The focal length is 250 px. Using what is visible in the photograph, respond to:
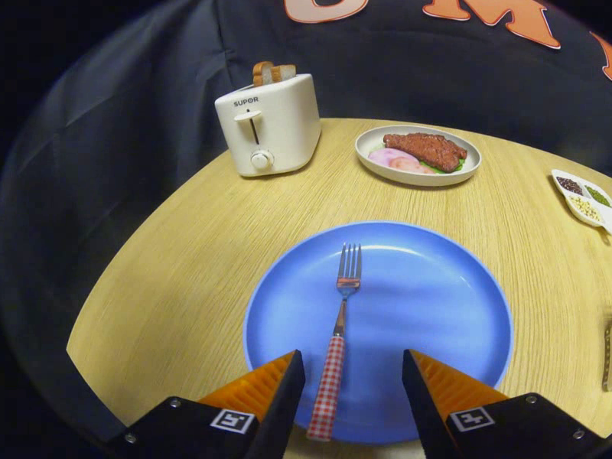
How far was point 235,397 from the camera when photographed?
8.4 cm

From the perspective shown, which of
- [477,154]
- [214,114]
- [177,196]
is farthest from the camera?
[214,114]

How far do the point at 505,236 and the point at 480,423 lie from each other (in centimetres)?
25.9

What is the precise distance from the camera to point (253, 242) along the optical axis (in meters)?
0.286

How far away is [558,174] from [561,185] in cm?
5.1

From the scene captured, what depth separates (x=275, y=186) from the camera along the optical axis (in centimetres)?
37.3

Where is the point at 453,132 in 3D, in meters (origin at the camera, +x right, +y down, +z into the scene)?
(0.322, -0.271, 0.467)

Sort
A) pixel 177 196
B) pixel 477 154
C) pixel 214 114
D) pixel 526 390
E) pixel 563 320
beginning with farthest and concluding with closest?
pixel 214 114 → pixel 177 196 → pixel 477 154 → pixel 563 320 → pixel 526 390

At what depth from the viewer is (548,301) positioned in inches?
5.70

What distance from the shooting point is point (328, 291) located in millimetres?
207

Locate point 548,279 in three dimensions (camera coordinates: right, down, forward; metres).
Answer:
(0.246, 0.052, 0.162)

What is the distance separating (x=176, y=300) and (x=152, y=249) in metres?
0.128

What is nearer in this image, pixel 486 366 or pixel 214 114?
pixel 486 366

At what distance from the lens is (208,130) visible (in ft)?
2.471

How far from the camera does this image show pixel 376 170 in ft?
1.082

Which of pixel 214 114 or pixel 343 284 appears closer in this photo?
pixel 343 284

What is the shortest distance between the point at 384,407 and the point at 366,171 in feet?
1.124

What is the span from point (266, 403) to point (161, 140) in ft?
2.874

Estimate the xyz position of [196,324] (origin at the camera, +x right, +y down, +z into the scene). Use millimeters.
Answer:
(-112, 101, 214)

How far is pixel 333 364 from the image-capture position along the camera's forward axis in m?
0.131

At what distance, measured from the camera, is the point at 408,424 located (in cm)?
10.4

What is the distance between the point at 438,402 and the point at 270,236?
9.87 inches
